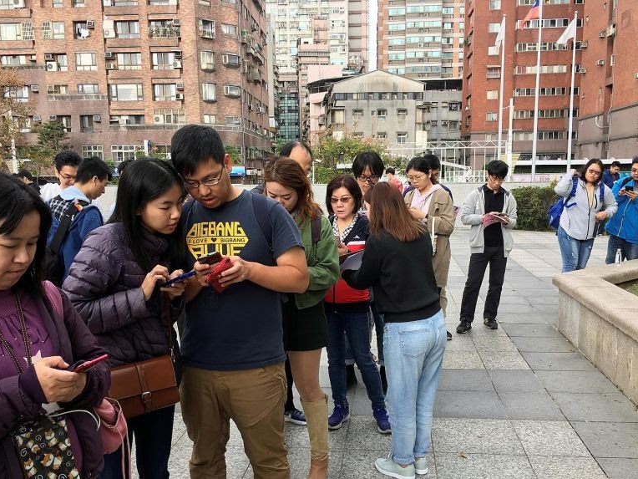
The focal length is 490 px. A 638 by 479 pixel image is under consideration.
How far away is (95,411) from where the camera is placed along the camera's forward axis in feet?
5.58

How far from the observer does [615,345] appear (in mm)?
4015

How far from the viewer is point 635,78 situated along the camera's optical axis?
1464 inches

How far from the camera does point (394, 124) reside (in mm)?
53544

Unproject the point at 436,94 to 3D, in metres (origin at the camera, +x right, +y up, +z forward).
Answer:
(15.58, 19.17, 64.17)

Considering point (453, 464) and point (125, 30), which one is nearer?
point (453, 464)

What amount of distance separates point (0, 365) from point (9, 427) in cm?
18

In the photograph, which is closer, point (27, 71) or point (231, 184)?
point (231, 184)

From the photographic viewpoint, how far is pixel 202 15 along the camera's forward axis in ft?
134

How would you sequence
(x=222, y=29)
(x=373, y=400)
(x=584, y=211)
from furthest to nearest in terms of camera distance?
(x=222, y=29)
(x=584, y=211)
(x=373, y=400)

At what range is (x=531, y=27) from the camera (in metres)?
50.4

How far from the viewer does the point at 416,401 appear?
2898 mm

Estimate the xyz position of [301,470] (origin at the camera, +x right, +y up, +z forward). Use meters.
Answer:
(-0.11, -1.44, 3.05)

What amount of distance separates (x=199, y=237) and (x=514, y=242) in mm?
12232

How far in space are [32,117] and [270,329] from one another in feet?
152

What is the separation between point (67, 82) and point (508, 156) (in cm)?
3592

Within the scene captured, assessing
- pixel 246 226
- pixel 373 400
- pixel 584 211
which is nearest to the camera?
pixel 246 226

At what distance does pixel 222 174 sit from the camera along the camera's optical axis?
2.05m

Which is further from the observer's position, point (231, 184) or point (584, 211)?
point (584, 211)

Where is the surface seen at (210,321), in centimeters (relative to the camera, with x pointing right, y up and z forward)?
(-47, -35, 211)

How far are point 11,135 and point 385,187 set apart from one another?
29.8 metres

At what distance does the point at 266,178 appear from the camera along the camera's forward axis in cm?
273

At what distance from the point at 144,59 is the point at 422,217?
43.0 metres
